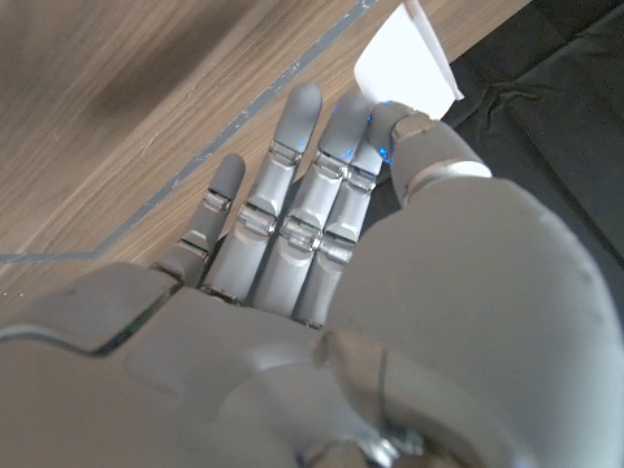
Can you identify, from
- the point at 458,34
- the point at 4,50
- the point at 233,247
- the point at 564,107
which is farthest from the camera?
the point at 564,107

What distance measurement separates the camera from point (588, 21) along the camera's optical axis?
0.484 meters

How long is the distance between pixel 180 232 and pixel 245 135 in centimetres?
20.9

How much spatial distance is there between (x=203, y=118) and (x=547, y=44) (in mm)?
546

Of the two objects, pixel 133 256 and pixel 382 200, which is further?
pixel 382 200

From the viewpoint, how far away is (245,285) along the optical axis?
0.106 meters

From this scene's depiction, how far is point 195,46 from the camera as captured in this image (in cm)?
20.7

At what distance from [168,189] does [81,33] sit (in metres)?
0.192

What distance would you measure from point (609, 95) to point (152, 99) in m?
0.618

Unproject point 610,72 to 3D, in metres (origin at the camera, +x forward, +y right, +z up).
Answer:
(0.474, 0.432, 0.217)

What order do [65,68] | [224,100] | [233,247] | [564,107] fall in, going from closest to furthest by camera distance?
[233,247], [65,68], [224,100], [564,107]

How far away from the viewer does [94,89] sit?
0.617 feet

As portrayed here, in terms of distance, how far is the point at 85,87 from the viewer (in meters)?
0.183

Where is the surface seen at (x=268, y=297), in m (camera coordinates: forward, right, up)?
(0.107, -0.017, -0.022)

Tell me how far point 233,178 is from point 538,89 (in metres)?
0.566

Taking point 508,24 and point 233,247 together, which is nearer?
point 233,247

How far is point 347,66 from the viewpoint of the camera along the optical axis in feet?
1.110

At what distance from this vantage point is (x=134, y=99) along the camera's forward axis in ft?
0.698

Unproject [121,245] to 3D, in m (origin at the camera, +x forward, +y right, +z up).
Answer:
(0.384, -0.270, -0.015)

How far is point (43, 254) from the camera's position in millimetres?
301

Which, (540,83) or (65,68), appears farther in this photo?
(540,83)

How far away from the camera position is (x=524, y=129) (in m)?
0.501

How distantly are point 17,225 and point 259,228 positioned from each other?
0.936 feet
